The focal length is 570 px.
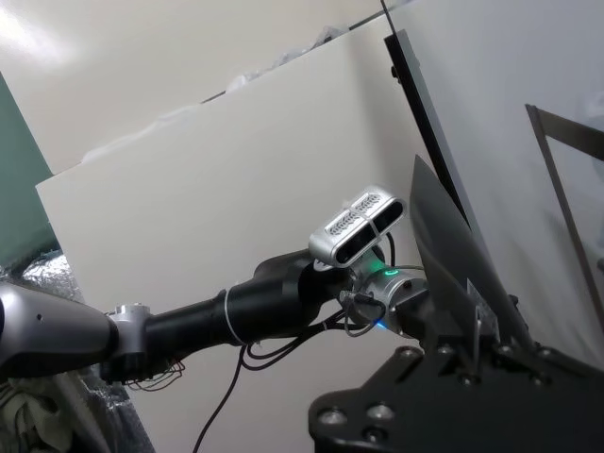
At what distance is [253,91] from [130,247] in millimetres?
368

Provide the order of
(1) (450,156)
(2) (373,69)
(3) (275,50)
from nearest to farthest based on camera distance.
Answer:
1. (1) (450,156)
2. (2) (373,69)
3. (3) (275,50)

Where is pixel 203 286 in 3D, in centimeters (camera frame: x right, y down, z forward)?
(-19.8, 9.6, 105.8)

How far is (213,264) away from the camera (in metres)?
1.049

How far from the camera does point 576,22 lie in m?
0.216

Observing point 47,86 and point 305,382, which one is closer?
point 305,382

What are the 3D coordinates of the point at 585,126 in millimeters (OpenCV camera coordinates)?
(118, -46, 247)

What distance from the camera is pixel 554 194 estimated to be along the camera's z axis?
1.127ft

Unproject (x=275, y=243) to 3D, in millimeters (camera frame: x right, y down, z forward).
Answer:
(-63, 17, 1028)

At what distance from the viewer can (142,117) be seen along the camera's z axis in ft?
3.844

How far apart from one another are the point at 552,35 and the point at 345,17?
91.1 centimetres

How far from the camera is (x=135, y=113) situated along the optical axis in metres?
1.172

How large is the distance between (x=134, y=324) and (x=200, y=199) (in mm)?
435

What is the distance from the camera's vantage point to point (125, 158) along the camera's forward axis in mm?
1043

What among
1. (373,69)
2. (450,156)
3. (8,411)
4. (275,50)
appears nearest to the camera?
(450,156)

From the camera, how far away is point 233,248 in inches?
40.92

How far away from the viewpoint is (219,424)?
1073 mm

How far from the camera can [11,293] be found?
53.3 cm

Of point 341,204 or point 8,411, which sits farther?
point 8,411

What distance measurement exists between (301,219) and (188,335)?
441 millimetres

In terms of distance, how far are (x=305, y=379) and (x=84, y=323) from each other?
0.533 meters

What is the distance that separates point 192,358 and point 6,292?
1.835 feet

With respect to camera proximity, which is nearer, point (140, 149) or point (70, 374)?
point (140, 149)
